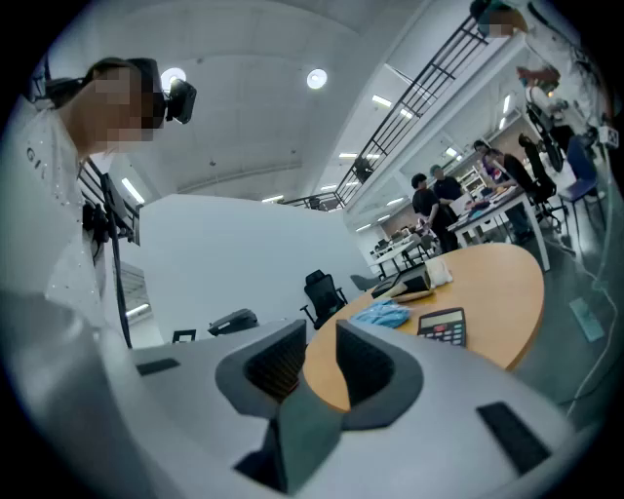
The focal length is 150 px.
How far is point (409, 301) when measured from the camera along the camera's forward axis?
551mm

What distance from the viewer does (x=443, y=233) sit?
1755 mm

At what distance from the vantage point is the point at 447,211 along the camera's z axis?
5.435ft

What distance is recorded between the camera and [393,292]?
1.918ft

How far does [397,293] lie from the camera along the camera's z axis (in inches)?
22.83

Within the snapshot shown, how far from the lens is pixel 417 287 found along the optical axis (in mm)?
541

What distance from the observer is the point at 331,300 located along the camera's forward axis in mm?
2208
